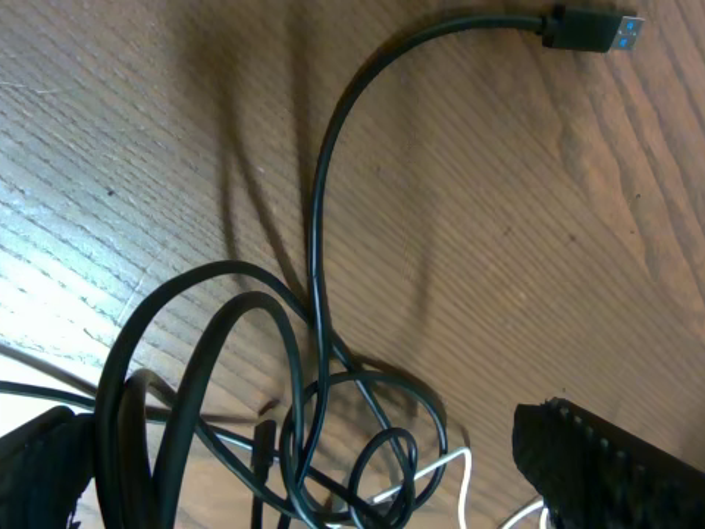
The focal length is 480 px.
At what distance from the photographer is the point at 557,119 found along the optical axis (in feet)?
0.684

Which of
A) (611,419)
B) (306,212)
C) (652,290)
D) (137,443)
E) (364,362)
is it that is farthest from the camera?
(611,419)

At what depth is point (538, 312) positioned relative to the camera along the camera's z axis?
9.90 inches

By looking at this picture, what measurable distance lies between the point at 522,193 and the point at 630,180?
0.060 m

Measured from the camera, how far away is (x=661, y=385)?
31.5 cm

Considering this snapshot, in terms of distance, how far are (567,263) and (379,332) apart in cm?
10.1

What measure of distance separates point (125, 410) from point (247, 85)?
0.115 meters

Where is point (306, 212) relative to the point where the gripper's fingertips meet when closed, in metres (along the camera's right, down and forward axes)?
(-0.009, -0.054, 0.092)

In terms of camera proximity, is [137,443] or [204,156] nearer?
[137,443]

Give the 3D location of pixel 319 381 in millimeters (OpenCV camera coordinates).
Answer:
(-15, 53, 215)

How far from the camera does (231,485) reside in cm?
23.1

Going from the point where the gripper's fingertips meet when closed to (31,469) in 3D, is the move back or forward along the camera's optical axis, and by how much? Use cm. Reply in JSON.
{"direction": "back", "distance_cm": 2.4}

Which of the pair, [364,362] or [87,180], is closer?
[87,180]

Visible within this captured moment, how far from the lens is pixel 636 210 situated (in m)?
0.246

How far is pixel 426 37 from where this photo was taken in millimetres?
173

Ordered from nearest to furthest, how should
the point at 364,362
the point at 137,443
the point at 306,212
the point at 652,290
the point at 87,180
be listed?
the point at 137,443 < the point at 87,180 < the point at 306,212 < the point at 364,362 < the point at 652,290

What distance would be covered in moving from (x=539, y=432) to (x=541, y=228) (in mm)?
155

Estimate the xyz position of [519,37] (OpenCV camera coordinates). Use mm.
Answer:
(63, -87, 188)

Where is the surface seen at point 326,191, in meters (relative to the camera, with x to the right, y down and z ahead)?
(-0.011, -0.028, 0.186)

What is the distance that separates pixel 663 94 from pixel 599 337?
5.01 inches

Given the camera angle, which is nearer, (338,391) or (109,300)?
(109,300)

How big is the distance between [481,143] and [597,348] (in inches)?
5.93

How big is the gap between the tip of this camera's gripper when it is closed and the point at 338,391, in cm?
13.7

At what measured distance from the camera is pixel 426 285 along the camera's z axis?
221 millimetres

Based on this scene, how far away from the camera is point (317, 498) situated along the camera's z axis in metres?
0.252

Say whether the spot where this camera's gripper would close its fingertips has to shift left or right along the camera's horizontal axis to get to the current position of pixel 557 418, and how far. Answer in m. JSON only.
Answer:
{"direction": "right", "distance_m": 0.045}

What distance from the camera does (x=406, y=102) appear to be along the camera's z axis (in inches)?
7.19
